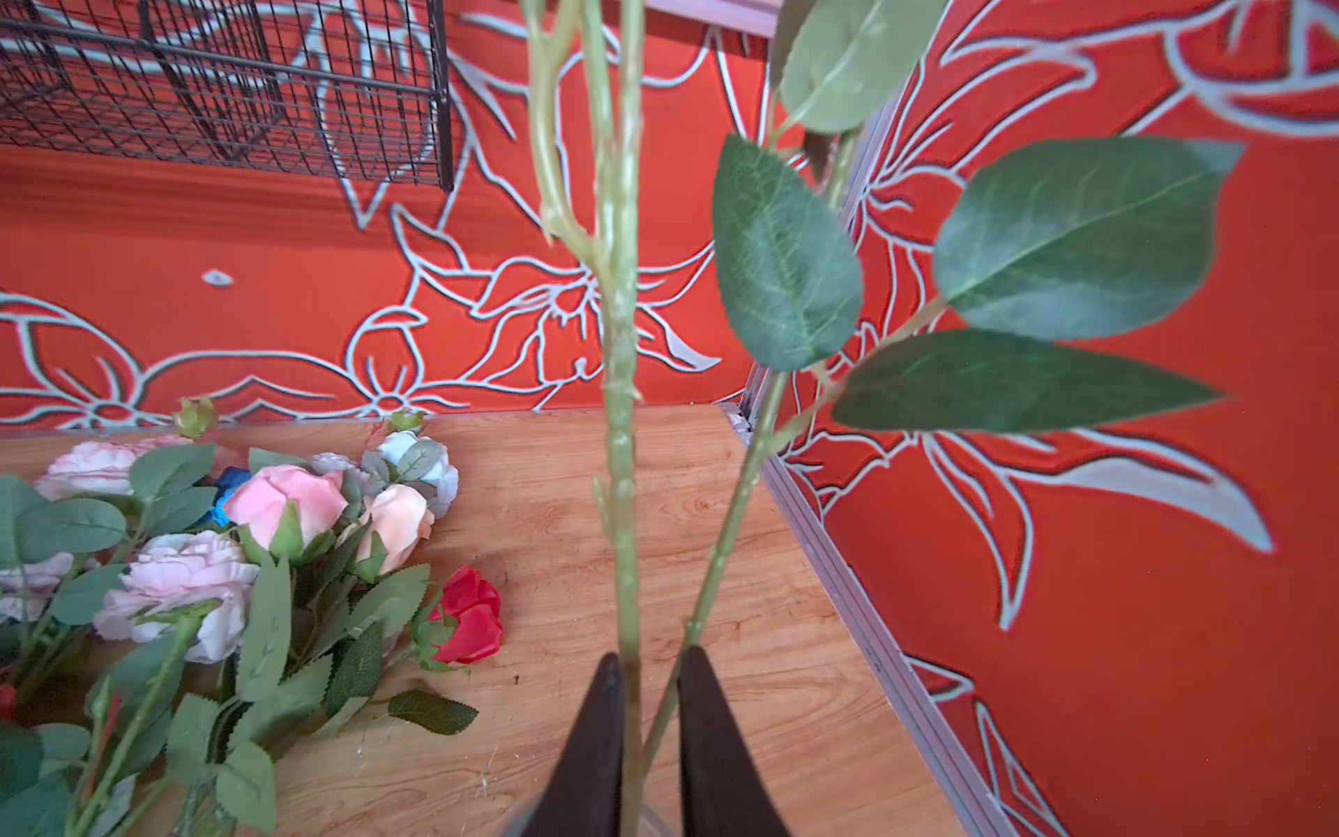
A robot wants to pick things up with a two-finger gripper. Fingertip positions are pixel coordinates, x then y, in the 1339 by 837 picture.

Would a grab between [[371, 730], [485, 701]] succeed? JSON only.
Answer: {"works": false, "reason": "slips"}

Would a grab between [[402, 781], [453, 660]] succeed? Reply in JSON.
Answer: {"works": true}

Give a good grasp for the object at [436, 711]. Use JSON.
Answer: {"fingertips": [[410, 767], [431, 671]]}

